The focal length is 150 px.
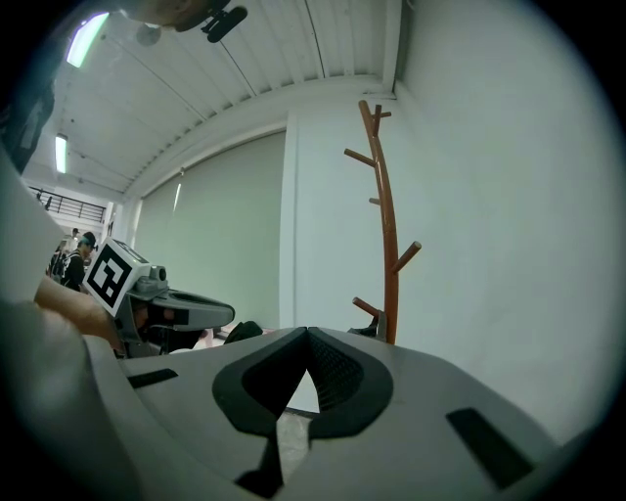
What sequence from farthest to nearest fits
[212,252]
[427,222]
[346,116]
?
[212,252] > [346,116] > [427,222]

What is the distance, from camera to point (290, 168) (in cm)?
84.9

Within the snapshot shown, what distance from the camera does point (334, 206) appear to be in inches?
30.65

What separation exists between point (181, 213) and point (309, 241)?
142.9 cm

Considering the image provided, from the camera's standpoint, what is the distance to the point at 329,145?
0.796 metres

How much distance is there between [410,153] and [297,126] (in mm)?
764

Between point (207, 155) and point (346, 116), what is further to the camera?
point (207, 155)

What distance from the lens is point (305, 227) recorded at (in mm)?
815

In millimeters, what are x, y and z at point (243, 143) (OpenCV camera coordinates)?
(-609, -961, 1053)

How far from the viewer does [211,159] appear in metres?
1.143

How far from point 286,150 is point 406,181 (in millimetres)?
772

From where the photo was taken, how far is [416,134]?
64.3 centimetres

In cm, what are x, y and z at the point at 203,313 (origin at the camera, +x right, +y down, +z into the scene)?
(-12.3, 6.9, 13.9)

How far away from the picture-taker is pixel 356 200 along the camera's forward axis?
2.453 feet

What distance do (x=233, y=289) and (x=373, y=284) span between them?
941 mm

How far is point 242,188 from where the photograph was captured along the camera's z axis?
1.019m

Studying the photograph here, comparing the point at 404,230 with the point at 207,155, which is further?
the point at 207,155
